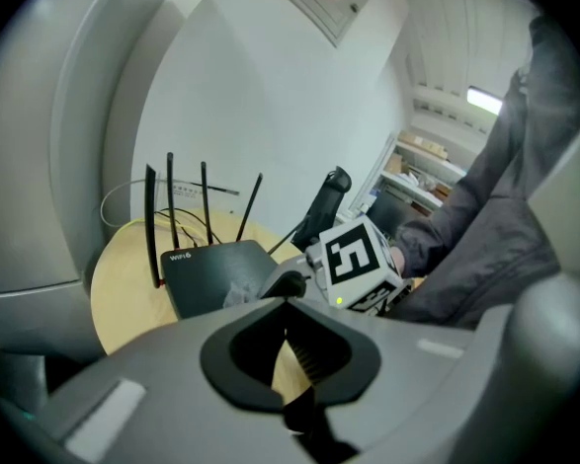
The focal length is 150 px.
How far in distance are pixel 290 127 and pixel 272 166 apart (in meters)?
0.192

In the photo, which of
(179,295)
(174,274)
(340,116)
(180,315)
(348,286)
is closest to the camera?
(348,286)

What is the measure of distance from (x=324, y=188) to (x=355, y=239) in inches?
37.12

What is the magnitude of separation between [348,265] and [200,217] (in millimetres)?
493

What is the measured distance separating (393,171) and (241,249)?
188.5cm

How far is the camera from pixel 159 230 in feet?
1.031

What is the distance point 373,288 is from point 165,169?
600 millimetres

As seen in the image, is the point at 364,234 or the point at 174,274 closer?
the point at 364,234

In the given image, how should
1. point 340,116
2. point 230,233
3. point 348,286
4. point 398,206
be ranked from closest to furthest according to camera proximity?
point 348,286, point 230,233, point 340,116, point 398,206

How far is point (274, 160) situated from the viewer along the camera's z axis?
0.622 m

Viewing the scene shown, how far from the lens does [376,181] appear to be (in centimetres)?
159.9

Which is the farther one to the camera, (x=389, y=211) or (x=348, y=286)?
(x=389, y=211)

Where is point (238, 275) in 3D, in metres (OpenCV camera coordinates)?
(-0.104, 0.090, 0.286)

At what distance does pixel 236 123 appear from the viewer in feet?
1.430

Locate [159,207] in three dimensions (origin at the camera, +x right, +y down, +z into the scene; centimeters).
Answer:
(-46.9, -8.7, 42.6)

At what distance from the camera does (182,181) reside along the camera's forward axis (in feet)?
1.414

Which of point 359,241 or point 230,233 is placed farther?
point 230,233

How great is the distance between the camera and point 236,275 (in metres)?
0.284

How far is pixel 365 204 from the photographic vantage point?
5.065 ft

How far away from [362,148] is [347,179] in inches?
11.12

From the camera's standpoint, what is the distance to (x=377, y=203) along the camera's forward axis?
146.7 cm

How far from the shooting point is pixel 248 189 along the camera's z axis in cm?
62.2

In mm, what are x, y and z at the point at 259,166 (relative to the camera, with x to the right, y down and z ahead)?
(-129, -280, 594)
